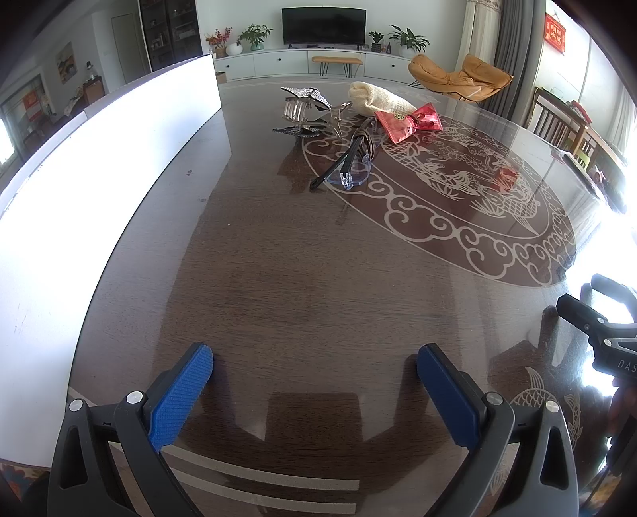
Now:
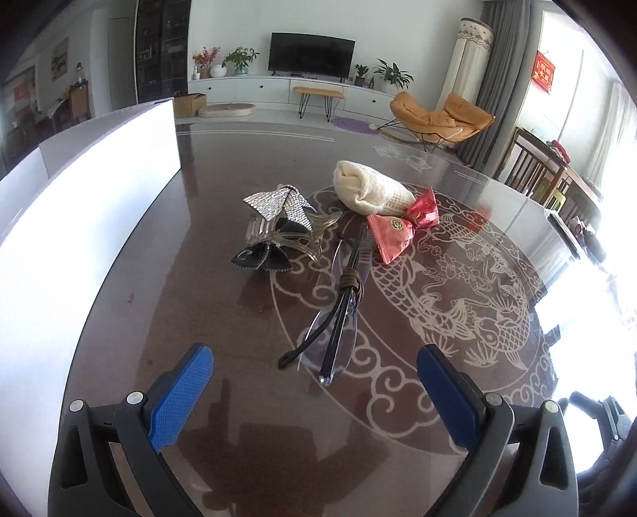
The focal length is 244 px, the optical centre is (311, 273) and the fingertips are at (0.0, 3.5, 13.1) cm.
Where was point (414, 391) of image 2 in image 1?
[426, 214]
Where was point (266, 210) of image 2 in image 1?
[295, 95]
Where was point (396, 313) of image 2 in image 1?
[404, 169]
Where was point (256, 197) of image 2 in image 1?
[286, 90]
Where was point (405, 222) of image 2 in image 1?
[407, 116]
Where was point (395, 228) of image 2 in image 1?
[398, 119]
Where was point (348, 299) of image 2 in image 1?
[359, 142]
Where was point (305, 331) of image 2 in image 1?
[329, 167]
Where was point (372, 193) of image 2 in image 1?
[378, 99]
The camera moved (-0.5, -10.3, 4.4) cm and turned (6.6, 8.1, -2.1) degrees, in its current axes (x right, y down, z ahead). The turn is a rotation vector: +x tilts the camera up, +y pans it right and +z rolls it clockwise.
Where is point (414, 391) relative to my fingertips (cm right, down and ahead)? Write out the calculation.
In image 1: (426, 214)
Lens distortion: too large to triangulate
Depth by eye ≈ 14.1 cm
Right of the camera ≈ 7.0 cm
Down from the camera ≈ 8.0 cm
Offset = (right, down, depth) - fingertips = (7.0, 8.0, 14.1) - (0.0, 3.5, 13.1) = (7.0, 4.5, 1.0) cm
Would closing now pinch that exact spot? no
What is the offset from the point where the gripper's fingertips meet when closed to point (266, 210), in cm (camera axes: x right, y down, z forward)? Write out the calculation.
In image 1: (295, 95)
Lens distortion: too large to triangulate
Depth by eye ≈ 15.1 cm
Right of the camera ≈ -2.9 cm
Down from the camera ≈ -4.0 cm
Offset = (right, down, depth) - fingertips = (-2.9, -4.0, 15.1) - (0.0, 3.5, 13.1) = (-2.9, -7.5, 2.0) cm
Would closing now pinch that exact spot? no
